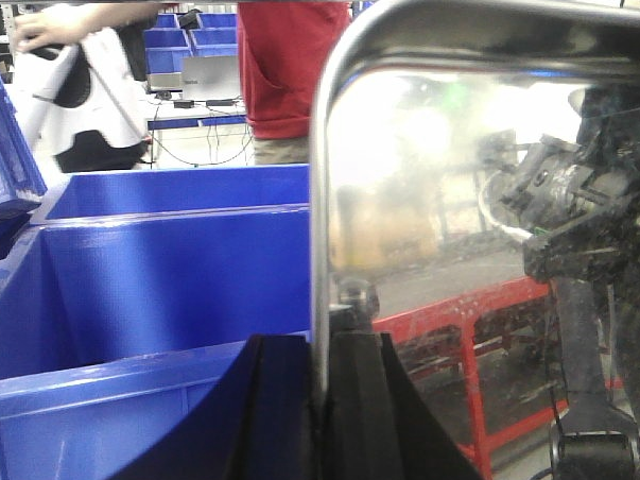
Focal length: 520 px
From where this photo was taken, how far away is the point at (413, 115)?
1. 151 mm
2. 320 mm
1.
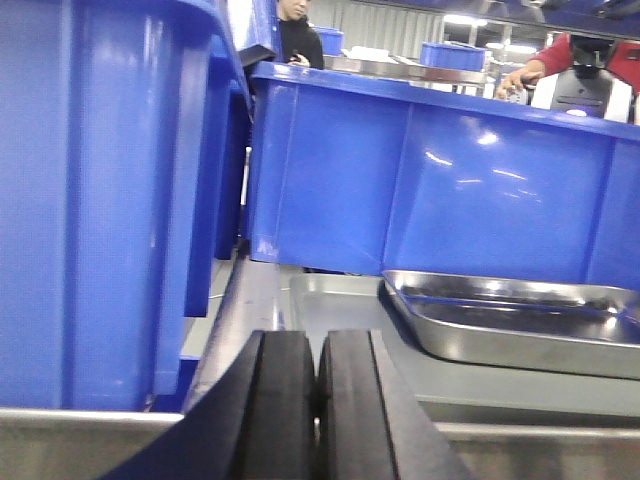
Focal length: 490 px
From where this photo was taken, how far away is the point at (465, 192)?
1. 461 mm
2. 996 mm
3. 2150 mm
1.
